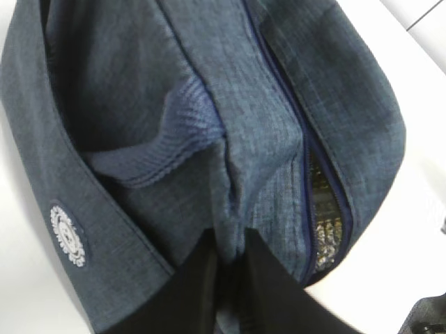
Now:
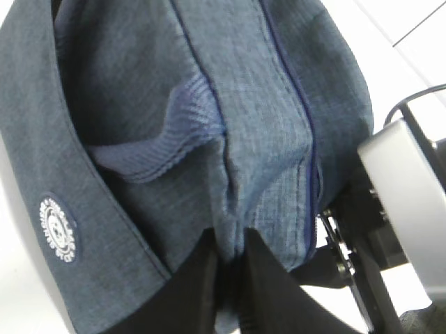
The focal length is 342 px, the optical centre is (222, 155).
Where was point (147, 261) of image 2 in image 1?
[152, 261]
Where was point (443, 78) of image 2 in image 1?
out of view
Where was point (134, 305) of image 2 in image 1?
[140, 304]
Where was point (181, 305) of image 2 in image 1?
on the gripper
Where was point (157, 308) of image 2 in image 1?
on the gripper
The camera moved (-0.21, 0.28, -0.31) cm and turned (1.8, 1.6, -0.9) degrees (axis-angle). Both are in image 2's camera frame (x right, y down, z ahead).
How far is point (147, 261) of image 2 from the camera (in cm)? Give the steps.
Same point in image 1: (152, 261)
Lens distortion: small
Without the rotation = (152, 261) rotated by (-1.8, -1.6, 0.9) degrees = (139, 272)
Shift in y = 272 - 261 = 11 px
Pixels from centre = 272 - 155 = 117 px
Depth = (focal length · move down - pixels from centre · move ahead) / shift = (342 · 0.28 - 117 · (-0.31)) / 11 = (95.76 - (-36.27)) / 11 = 132.03 / 11 = 12.0 cm
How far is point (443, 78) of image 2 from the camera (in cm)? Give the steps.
Same point in image 1: out of view, so can't triangulate
Depth by eye ≈ 75.0 cm
